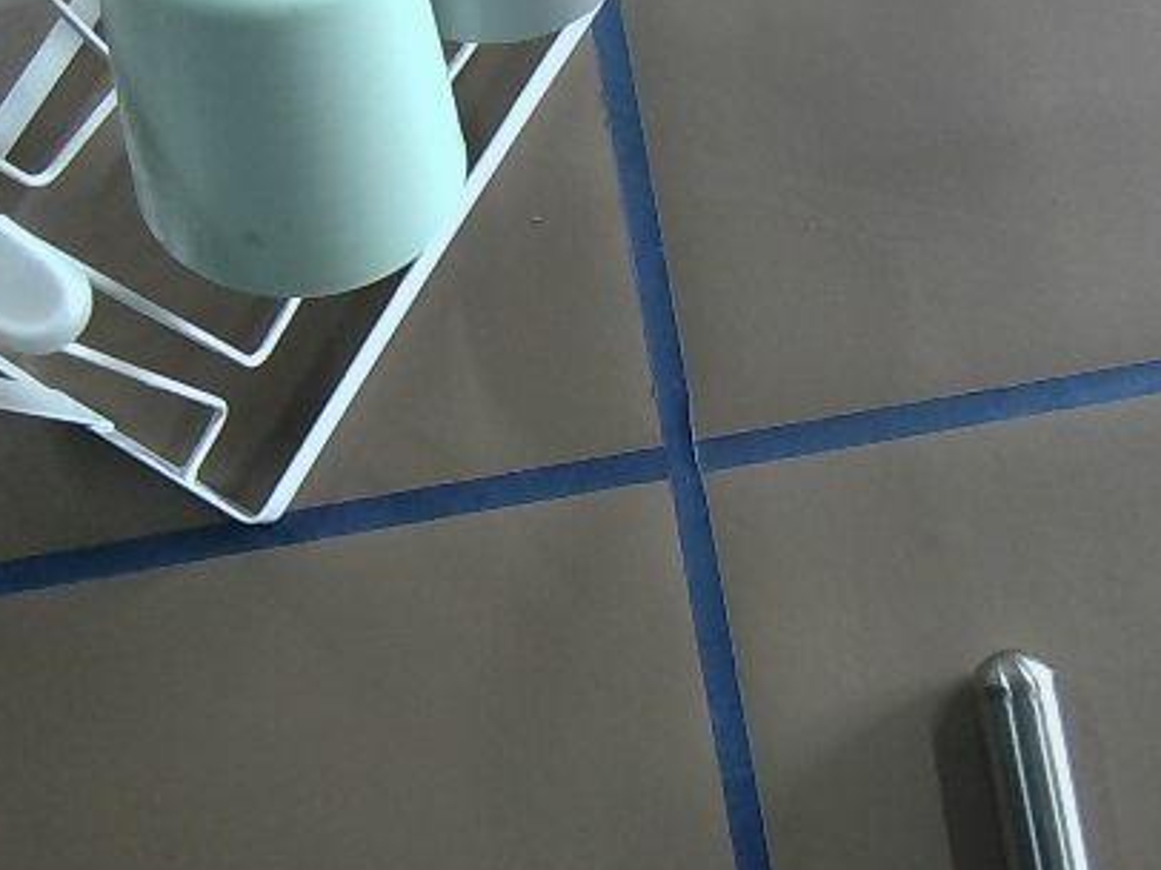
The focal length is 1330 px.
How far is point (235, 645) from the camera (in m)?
0.389
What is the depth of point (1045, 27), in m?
0.405
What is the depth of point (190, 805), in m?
0.386
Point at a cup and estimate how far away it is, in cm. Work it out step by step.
Location: (290, 121)
Edge pixels: (117, 79), (429, 8)
Size in the image = sqrt((429 - 117)^2 + (79 - 8)^2) = 320 px
Real size: about 6.0 cm
Depth = focal length * real size / size in the image = 1330 * 6.0 / 320 = 24.9 cm
